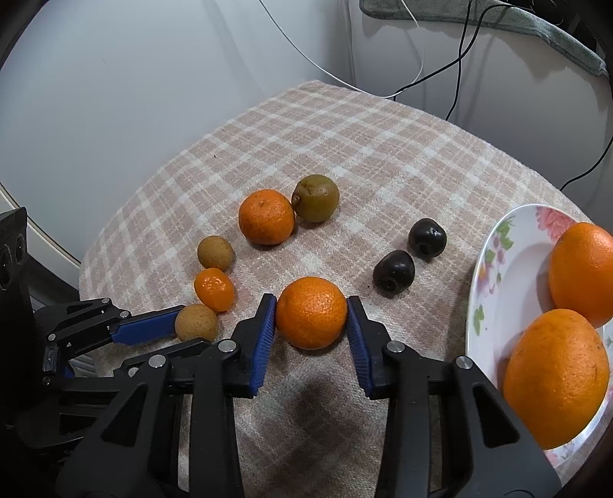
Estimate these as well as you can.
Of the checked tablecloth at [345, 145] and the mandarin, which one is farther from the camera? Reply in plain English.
It would be the checked tablecloth.
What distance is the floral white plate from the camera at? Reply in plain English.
Maybe 10.1 centimeters.
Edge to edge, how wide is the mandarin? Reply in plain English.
I'd say 3.3 centimeters.
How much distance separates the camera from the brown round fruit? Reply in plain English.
Maybe 11.5 centimeters.
